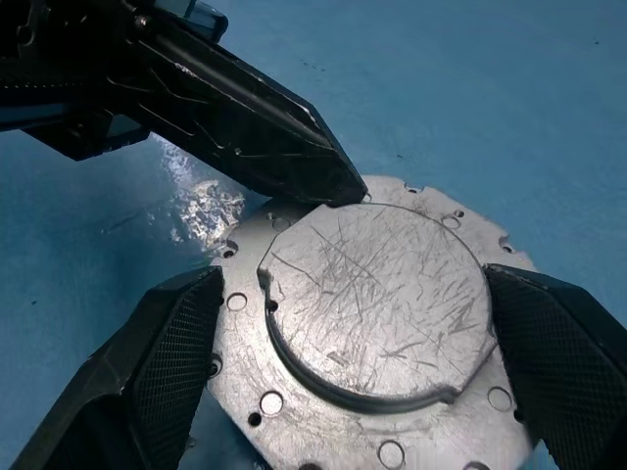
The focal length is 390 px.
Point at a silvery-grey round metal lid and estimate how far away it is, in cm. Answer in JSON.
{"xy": [377, 315], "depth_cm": 9.0}
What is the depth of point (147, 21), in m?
0.092
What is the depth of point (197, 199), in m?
0.170
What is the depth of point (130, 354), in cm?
6.4
